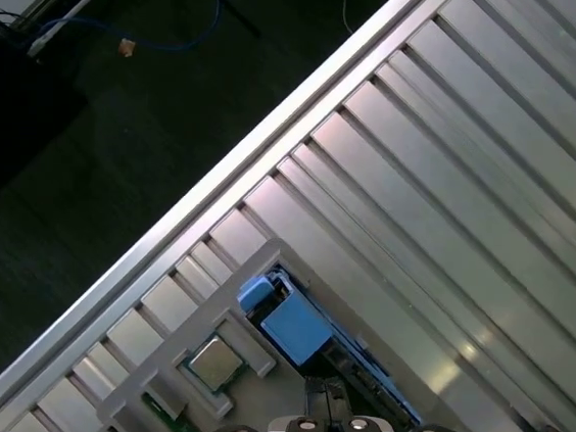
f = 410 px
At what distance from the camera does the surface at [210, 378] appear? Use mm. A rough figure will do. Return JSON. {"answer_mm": 310}
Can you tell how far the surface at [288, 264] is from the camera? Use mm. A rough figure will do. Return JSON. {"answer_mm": 322}
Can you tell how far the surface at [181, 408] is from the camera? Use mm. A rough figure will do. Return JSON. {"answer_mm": 310}
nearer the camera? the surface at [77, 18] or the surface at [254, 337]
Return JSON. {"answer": "surface at [254, 337]"}
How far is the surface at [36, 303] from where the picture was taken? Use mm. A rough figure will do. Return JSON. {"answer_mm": 1097}
